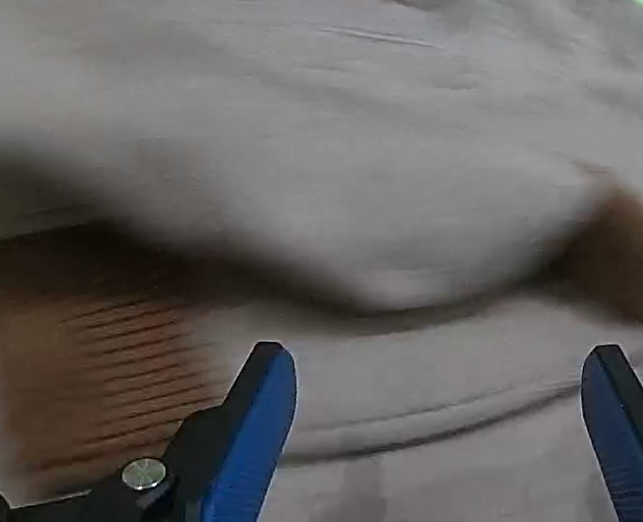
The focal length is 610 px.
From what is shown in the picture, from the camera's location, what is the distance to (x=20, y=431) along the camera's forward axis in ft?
0.484

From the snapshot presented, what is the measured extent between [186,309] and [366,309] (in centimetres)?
5.6

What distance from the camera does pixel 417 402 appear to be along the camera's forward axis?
18.7 cm

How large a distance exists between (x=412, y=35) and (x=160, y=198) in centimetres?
16.1

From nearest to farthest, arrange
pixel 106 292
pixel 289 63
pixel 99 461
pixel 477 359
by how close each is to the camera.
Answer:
pixel 99 461
pixel 106 292
pixel 477 359
pixel 289 63

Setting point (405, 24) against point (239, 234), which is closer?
point (239, 234)

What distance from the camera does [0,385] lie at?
151 millimetres

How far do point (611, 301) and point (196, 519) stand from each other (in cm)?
19.6

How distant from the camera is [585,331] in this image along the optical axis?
21.7cm

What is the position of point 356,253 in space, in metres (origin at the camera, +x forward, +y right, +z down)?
(0.177, 0.010, -0.002)

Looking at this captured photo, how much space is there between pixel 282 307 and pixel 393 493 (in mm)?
66

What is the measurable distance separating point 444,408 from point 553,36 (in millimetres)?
226

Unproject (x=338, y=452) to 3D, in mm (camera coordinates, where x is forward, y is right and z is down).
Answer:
(174, 3, 56)

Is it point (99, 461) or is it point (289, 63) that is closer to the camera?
point (99, 461)

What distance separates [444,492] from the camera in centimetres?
17.6

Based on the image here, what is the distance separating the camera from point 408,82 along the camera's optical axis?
9.93 inches

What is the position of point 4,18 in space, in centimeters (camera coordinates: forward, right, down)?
(17.6, -11.2, -7.7)

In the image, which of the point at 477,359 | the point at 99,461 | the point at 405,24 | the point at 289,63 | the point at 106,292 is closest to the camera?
the point at 99,461

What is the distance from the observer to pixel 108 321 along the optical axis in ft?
0.549

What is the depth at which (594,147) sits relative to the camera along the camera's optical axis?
27.5 centimetres

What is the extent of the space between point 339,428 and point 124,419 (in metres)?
0.062

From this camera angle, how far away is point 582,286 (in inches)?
8.76

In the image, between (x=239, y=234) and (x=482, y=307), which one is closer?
(x=239, y=234)
